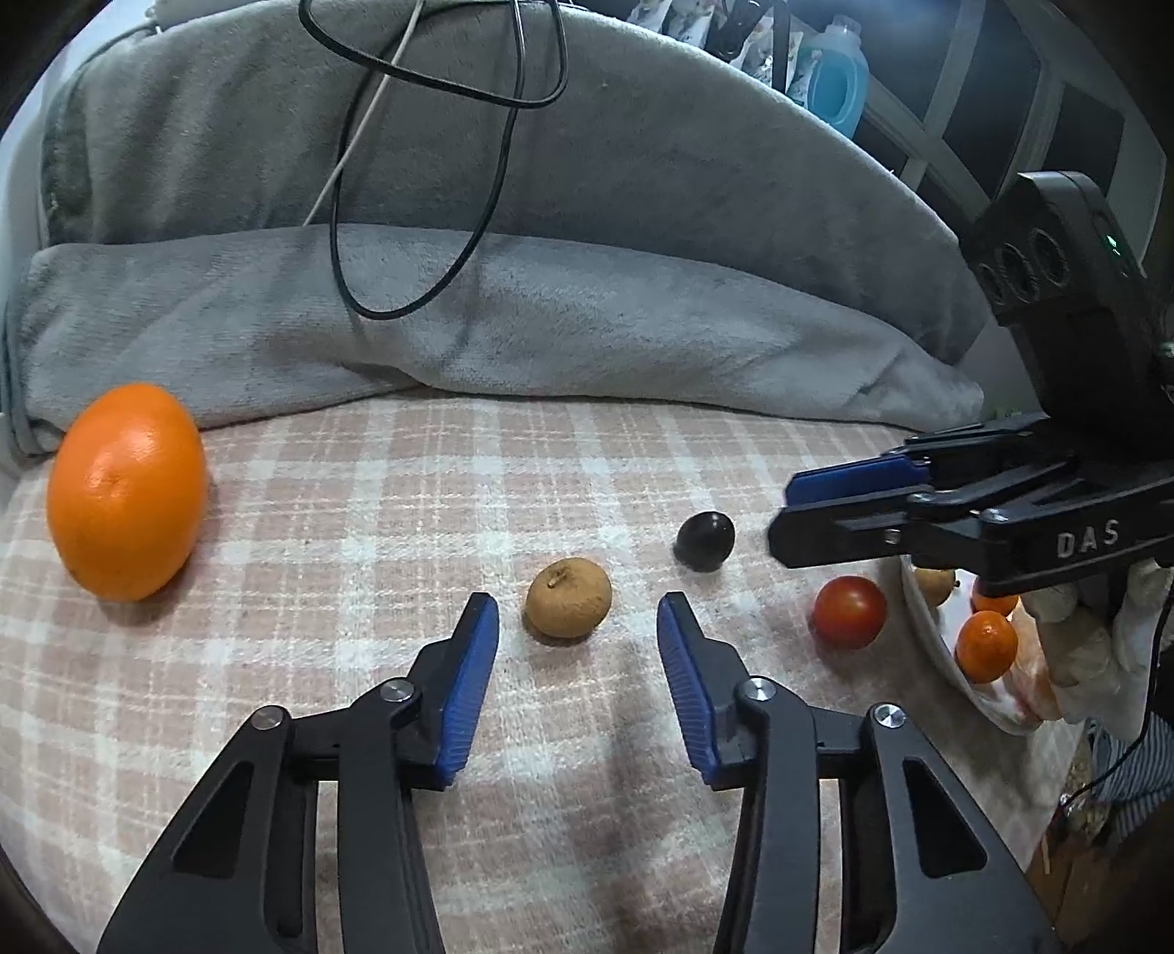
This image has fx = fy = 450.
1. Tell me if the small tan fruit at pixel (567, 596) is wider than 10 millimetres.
yes
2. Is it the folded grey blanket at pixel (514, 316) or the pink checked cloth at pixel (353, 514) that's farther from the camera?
the folded grey blanket
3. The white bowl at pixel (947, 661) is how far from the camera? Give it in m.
~0.131 metres
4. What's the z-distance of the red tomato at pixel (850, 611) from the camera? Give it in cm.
~15.2 centimetres
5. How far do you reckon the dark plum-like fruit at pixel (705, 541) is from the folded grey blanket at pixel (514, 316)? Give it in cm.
~12.7 centimetres
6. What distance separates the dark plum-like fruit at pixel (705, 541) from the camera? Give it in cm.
~16.8 centimetres
